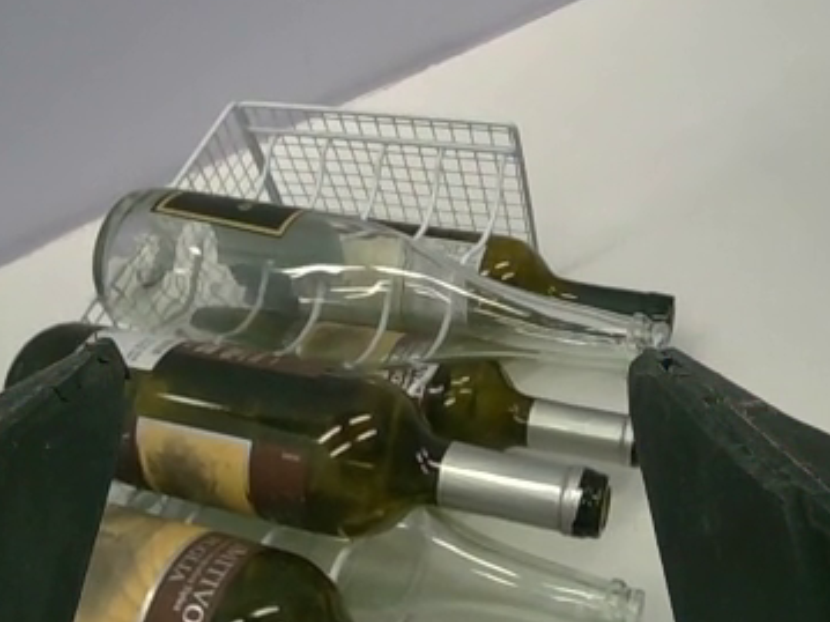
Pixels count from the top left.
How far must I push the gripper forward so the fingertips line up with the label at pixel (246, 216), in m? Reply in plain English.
The label at pixel (246, 216): 0.236 meters.
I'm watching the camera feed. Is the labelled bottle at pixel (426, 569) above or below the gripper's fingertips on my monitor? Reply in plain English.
The labelled bottle at pixel (426, 569) appears below the gripper's fingertips in the picture.
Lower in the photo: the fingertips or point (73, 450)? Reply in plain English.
Point (73, 450) is lower in the photo.
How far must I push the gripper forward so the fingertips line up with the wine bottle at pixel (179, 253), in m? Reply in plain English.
The wine bottle at pixel (179, 253): 0.220 meters.
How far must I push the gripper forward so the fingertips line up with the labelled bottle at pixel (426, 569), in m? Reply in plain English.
The labelled bottle at pixel (426, 569): 0.097 meters.
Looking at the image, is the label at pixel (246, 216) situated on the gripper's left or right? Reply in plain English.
For the label at pixel (246, 216), it's left.
